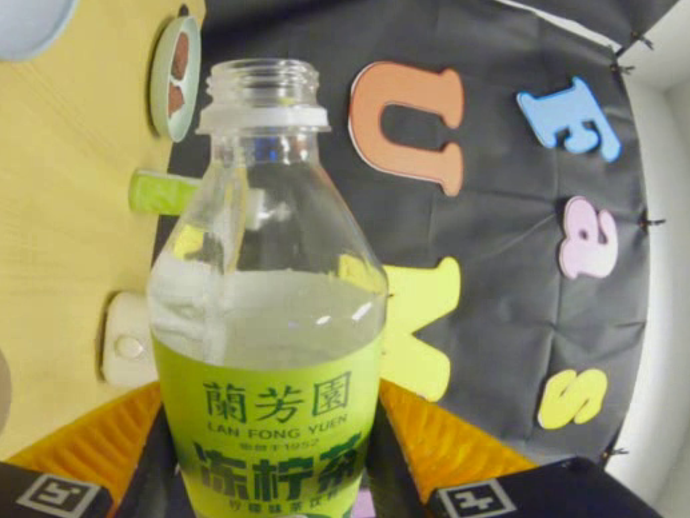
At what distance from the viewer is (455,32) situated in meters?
0.866

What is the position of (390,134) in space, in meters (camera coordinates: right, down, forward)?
(0.095, -0.278, 0.814)

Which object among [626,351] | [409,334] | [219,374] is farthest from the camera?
[626,351]

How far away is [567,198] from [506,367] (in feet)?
1.534

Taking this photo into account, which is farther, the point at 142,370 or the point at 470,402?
the point at 470,402

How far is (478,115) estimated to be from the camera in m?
0.873

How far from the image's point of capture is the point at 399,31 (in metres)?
0.828

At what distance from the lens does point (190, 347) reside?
9.0 cm

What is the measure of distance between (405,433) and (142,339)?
1.278 feet

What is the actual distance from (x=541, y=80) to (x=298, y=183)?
1.103m

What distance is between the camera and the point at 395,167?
2.667ft

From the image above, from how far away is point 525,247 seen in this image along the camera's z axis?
0.882 meters

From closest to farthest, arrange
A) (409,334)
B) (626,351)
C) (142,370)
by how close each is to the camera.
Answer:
1. (142,370)
2. (409,334)
3. (626,351)

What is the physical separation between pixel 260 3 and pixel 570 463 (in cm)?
97.2

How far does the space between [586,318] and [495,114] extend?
597 millimetres

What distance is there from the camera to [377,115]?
807 millimetres

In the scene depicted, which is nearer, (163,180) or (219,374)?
(219,374)

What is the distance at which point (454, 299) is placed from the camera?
2.716ft

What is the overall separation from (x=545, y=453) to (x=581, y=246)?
1.935 ft

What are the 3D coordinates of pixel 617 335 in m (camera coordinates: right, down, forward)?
(0.735, 0.257, 0.958)

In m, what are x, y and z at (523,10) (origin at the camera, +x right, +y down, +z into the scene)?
(0.537, -0.754, 0.922)

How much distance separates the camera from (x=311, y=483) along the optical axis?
0.335 feet

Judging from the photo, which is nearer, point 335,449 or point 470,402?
point 335,449
